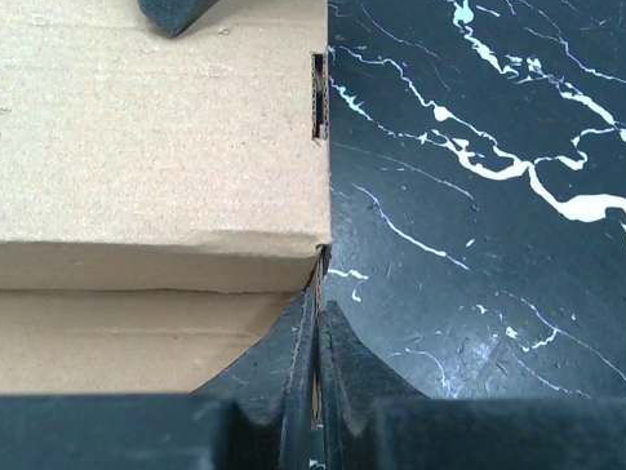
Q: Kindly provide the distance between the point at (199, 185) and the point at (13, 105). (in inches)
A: 2.2in.
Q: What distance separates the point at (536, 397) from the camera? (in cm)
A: 17.9cm.
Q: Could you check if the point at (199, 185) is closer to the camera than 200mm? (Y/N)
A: Y.
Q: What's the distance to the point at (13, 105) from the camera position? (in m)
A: 0.139m.
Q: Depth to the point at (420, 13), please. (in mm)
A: 230mm.
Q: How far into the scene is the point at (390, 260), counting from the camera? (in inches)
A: 7.4in.
